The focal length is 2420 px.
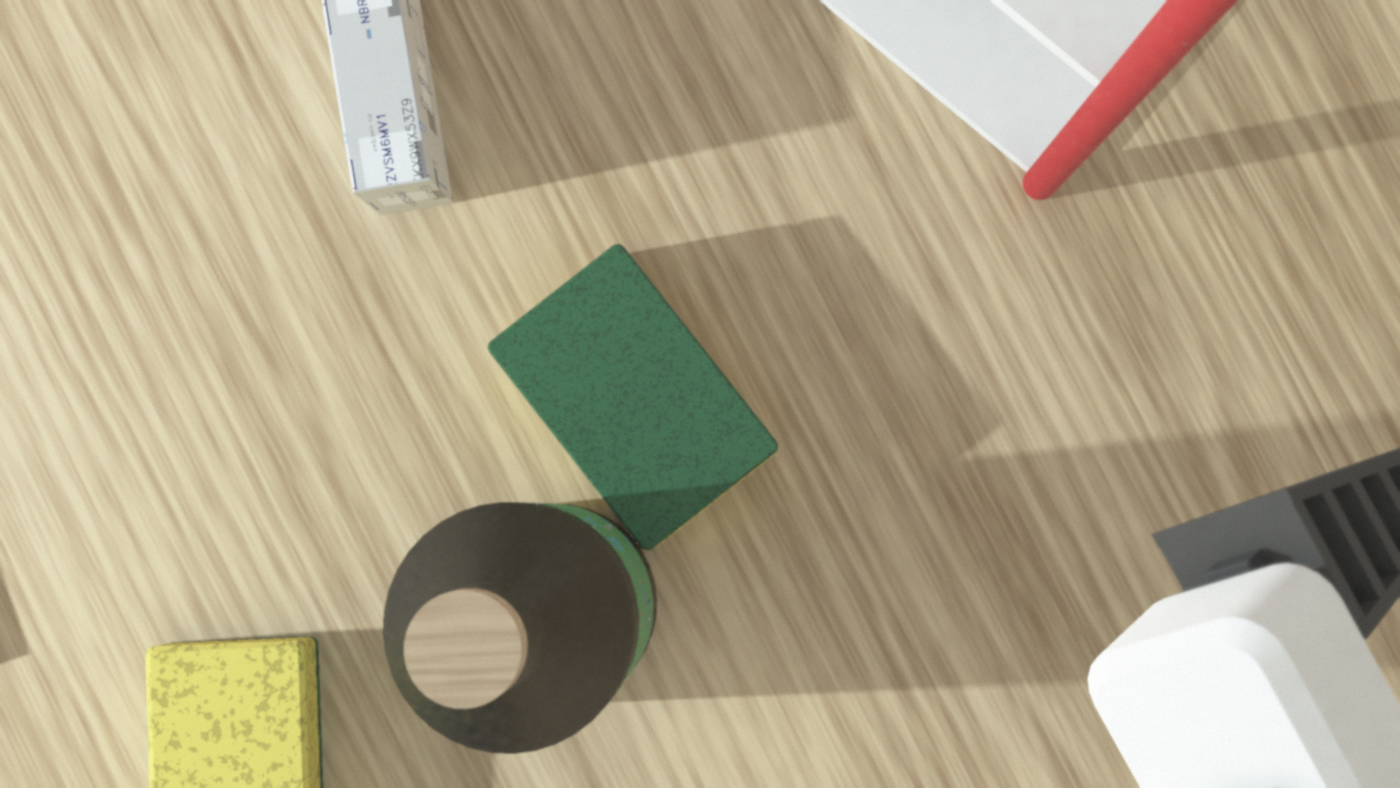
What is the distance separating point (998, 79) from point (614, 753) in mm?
293

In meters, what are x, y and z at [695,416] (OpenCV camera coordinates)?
(-0.002, 0.008, 0.882)

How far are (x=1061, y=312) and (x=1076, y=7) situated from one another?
21.0 centimetres

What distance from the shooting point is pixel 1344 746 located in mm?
425

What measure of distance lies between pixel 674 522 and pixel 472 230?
141mm

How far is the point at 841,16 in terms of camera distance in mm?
920

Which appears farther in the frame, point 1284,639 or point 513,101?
point 513,101

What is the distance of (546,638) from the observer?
679 mm

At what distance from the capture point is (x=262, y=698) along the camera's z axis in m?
0.88

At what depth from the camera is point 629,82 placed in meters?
0.93

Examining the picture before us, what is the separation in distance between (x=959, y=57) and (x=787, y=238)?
9.4 centimetres

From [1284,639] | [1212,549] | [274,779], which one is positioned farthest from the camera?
[274,779]

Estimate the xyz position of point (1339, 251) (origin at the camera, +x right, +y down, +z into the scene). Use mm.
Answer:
(242, -54, 916)

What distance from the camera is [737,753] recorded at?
2.990 feet

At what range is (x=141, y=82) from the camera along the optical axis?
3.046 ft

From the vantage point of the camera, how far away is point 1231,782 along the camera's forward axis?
1.437ft

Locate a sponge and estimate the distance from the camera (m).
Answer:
(633, 397), 0.883 m

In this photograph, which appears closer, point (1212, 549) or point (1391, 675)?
point (1212, 549)
